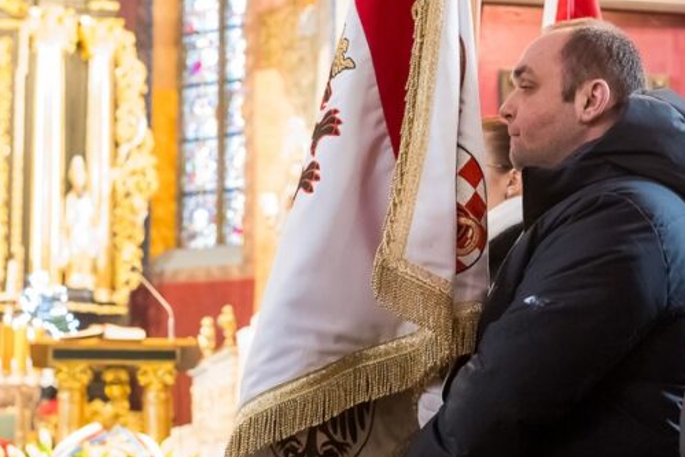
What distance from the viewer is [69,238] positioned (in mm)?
15491

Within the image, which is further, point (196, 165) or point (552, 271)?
point (196, 165)

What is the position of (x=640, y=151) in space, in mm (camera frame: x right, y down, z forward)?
(401, -104, 2351)

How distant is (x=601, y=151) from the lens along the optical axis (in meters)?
2.36

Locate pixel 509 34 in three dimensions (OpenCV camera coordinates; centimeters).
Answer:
(47, -55, 494)

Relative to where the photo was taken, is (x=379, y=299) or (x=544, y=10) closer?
(x=379, y=299)

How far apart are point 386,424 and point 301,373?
0.69 feet

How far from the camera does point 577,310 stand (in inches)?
86.5

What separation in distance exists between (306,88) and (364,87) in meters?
12.2

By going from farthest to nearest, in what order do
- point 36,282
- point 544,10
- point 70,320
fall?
1. point 36,282
2. point 70,320
3. point 544,10

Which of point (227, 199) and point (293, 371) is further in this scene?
point (227, 199)

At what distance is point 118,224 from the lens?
1570 cm

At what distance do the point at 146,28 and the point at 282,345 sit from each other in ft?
47.1

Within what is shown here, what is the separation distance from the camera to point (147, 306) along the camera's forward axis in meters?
16.2

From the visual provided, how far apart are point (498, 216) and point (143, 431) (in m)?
3.54

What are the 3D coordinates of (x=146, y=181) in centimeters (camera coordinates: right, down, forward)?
(-177, -42, 1573)

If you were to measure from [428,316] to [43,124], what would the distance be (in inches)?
534

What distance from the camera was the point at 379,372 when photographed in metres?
2.56

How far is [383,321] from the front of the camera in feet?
8.54

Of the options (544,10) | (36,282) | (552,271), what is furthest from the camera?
(36,282)

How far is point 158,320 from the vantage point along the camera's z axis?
16.0 metres

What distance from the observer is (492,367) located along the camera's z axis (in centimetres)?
221

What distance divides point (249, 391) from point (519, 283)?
45 centimetres
